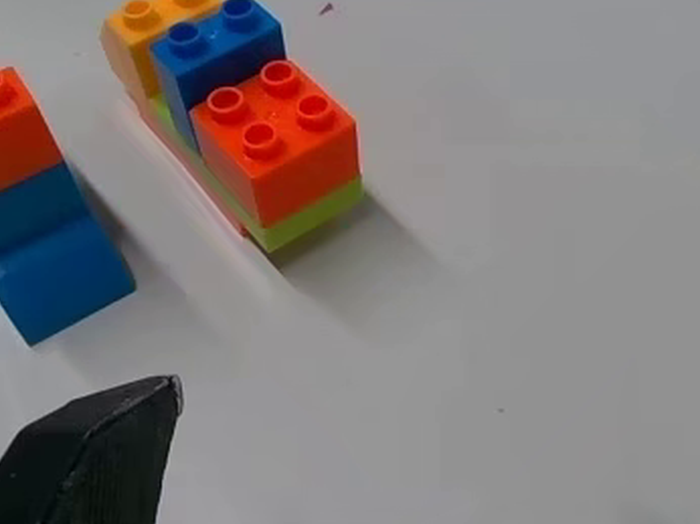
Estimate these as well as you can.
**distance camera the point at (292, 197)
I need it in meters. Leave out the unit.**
0.21

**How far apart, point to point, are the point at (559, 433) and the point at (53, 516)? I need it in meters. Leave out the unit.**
0.14

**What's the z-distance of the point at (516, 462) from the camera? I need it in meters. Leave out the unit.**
0.18

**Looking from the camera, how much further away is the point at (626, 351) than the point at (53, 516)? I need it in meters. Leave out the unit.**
0.13

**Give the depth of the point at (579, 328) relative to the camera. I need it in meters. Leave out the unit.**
0.20

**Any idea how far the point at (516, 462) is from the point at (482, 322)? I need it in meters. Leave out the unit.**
0.04

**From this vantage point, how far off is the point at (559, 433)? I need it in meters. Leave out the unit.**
0.19

